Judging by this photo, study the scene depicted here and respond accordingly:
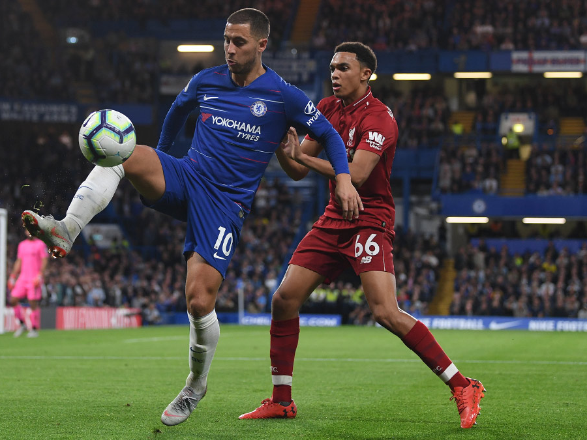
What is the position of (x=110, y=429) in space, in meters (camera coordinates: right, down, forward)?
(-0.99, 1.14, 8.95)

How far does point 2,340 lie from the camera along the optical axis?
93.6 feet

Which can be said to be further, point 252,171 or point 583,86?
point 583,86

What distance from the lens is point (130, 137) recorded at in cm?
840

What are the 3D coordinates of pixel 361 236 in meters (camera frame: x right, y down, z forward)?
(0.43, 0.11, 10.58)

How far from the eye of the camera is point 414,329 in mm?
10380

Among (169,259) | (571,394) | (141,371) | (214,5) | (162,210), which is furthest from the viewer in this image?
(214,5)

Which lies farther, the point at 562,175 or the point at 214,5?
the point at 214,5

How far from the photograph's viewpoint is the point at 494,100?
66208 mm

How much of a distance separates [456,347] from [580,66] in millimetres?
34857

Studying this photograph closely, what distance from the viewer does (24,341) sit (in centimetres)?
2815

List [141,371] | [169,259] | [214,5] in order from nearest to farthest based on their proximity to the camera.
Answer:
1. [141,371]
2. [169,259]
3. [214,5]

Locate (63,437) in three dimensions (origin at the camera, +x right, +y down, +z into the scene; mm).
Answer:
(-1175, 1111, 8435)

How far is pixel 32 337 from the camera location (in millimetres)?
30909

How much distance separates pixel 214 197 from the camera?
944 cm

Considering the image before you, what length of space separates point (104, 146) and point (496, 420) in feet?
10.8

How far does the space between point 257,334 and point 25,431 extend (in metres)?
28.9

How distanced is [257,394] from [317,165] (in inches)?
137

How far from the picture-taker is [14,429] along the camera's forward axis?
29.1ft

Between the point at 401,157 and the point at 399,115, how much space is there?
118 inches

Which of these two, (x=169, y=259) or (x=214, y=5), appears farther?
(x=214, y=5)

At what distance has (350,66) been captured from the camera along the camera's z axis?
11.1m

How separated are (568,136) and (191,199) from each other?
5495 centimetres
